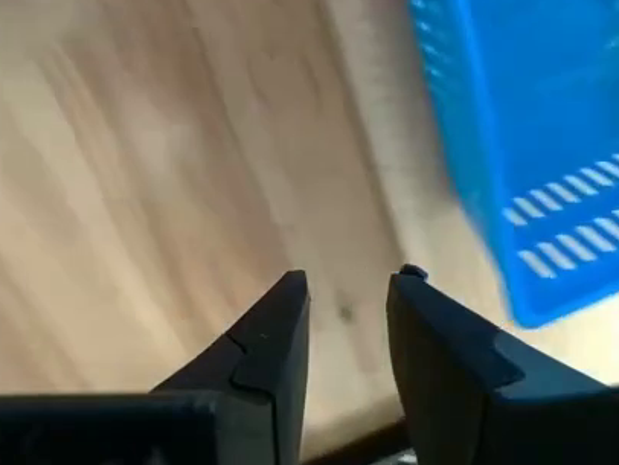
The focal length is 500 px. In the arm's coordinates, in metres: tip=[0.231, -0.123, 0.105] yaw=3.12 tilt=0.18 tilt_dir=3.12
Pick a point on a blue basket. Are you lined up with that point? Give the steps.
Blue basket: pixel (615, 130)
Spot straight below the gripper: (278, 154)
Error right in the picture ≈ 0.171 m
Error up in the picture ≈ 0.005 m
Picture right, in the arm's axes = (cos(yaw), sin(yaw)) = (cos(3.12), sin(3.12)) = (-1.000, 0.022)
Picture up, in the arm's axes = (-sin(yaw), cos(yaw)) = (-0.022, -1.000)
Move = error right × picture right + error up × picture up = 0.171 × (-1.000, 0.022) + 0.005 × (-0.022, -1.000) = (-0.171, -0.001) m
Target = tip + move = (0.231, -0.123) + (-0.171, -0.001) = (0.060, -0.124) m
Length of the move = √((-0.171)² + (-0.001)²) = 0.171 m
Lined up (within 0.02 m)? 0.171 ≥ 0.02, so no
